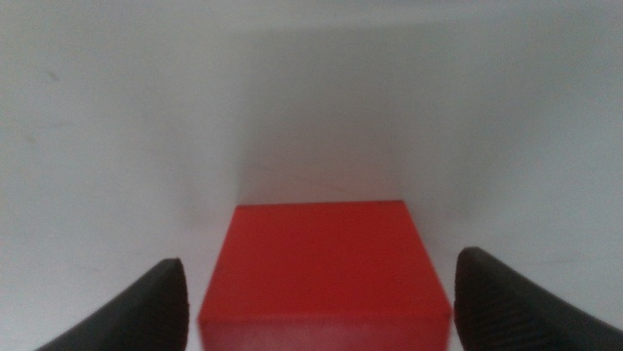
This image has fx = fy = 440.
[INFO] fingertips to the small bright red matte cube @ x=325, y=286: 12 millimeters.
